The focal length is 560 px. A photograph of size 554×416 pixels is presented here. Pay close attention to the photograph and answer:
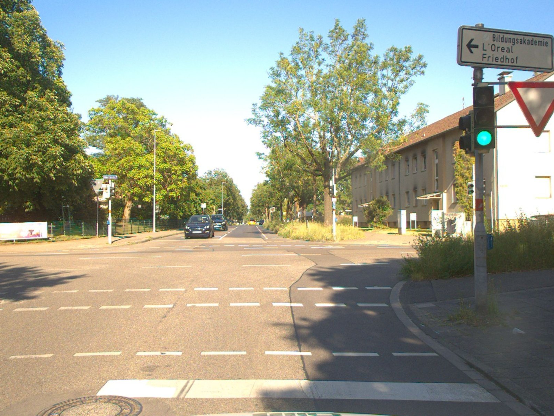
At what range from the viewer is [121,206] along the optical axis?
210 ft

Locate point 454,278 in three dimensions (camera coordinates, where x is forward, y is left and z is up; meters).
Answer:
(11.76, -3.70, -1.39)

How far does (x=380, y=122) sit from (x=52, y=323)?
2793 centimetres

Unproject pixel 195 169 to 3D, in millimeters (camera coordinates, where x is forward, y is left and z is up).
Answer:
(52309, 7674, 3470)

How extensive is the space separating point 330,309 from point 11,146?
22.9 meters

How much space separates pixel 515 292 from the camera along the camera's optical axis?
9.48m

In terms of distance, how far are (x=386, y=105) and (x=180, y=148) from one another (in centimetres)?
2315

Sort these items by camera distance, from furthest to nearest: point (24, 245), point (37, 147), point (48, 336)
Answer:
point (24, 245) → point (37, 147) → point (48, 336)

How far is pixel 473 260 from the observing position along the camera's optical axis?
39.0 ft

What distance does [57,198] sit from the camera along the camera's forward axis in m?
33.1

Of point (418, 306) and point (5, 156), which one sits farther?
point (5, 156)

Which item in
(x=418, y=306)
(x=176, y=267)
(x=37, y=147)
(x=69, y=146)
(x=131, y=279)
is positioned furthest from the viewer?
(x=69, y=146)

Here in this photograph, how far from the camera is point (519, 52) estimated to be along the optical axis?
7.84 metres

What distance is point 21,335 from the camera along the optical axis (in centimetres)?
713

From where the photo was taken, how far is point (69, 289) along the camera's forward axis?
1162cm

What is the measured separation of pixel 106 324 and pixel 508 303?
5968 millimetres

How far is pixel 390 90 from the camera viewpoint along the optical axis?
3600 centimetres

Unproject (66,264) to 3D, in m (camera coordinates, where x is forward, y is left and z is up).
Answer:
(17.69, 6.70, -1.72)

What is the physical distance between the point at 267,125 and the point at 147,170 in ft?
53.3

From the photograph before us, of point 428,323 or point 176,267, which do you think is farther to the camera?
point 176,267

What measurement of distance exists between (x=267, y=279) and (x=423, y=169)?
3775cm

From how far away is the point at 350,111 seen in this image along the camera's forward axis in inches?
1222

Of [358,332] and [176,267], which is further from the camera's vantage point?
[176,267]
